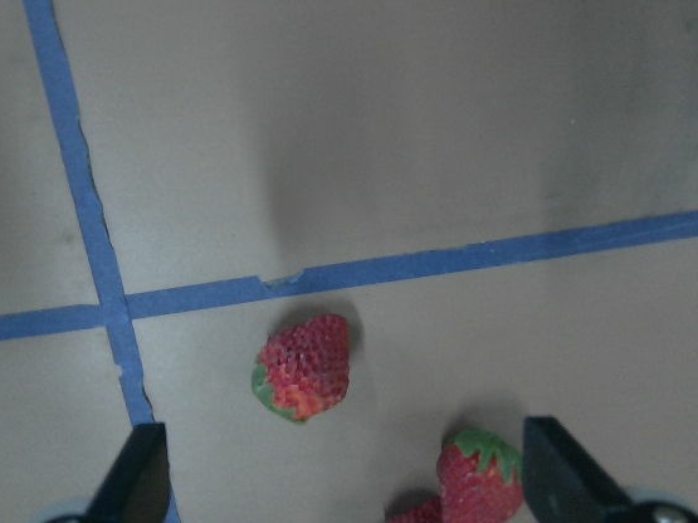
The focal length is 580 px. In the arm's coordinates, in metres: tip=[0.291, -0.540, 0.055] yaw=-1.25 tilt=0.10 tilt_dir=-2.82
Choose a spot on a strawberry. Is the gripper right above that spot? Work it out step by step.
Strawberry: at (299, 379)
Spot straight below the gripper: (335, 379)
Gap right in the picture ≈ -0.011 m
Gap up in the picture ≈ 0.003 m
Picture right, in the arm's axes = (cos(yaw), sin(yaw)) = (cos(-1.25), sin(-1.25)) = (0.315, -0.949)
Picture up, in the arm's axes = (-sin(yaw), cos(yaw)) = (0.949, 0.315)
Move = gap right * picture right + gap up * picture up = -0.011 * (0.315, -0.949) + 0.003 * (0.949, 0.315) = (-0.001, 0.011) m
Goal = tip + move = (0.291, -0.540) + (-0.001, 0.011) = (0.290, -0.529) m
Length of the move = sqrt((-0.001)^2 + 0.011^2) = 0.011 m
Lined up (within 0.02 m)? 0.011 < 0.02, so yes
